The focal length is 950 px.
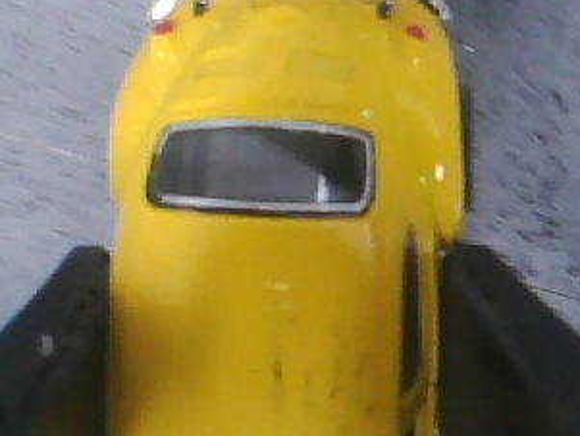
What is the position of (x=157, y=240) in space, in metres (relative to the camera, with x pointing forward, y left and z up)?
(0.105, 0.015, -0.002)

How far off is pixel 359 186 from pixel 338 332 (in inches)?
0.62

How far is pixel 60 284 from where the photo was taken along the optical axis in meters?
0.100

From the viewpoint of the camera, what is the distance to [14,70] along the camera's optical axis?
0.823ft

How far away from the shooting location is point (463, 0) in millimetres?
208

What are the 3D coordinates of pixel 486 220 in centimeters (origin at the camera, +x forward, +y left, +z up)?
(21.4, -4.4, 0.0)

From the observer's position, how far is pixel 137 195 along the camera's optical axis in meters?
0.108

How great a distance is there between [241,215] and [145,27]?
14.4cm

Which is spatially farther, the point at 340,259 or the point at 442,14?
the point at 442,14

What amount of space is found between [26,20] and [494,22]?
0.123 meters

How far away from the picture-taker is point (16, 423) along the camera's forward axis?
7.4cm

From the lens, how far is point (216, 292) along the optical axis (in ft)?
0.338

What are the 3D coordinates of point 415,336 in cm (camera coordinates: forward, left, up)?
(10.8, -1.4, -1.3)

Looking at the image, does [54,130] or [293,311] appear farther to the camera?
[54,130]

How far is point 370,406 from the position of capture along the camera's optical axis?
104 millimetres

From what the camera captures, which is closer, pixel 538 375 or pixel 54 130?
pixel 538 375

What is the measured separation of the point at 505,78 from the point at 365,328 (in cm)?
11.9

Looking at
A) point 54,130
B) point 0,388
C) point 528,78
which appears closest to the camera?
point 0,388

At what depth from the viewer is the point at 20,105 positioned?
0.251 meters

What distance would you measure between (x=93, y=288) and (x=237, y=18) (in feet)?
0.122

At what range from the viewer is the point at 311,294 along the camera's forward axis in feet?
0.337

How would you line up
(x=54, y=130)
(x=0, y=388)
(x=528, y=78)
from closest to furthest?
(x=0, y=388), (x=528, y=78), (x=54, y=130)

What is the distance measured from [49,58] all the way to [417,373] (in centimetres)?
17.0
